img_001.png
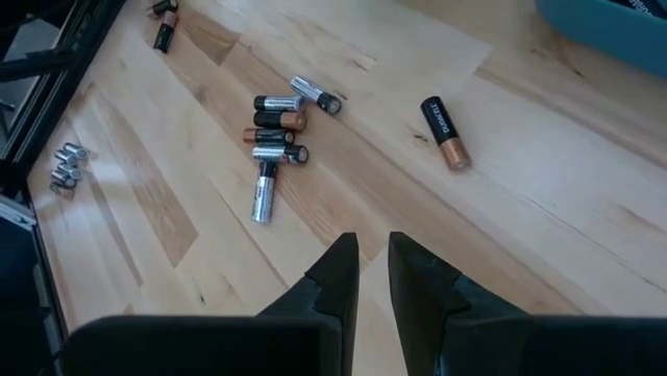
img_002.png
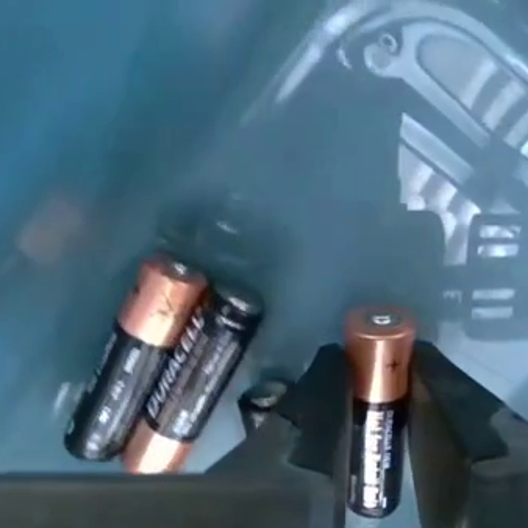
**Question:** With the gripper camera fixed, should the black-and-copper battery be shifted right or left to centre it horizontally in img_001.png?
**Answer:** Left.

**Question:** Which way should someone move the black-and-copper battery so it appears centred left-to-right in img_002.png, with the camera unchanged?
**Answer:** Right.

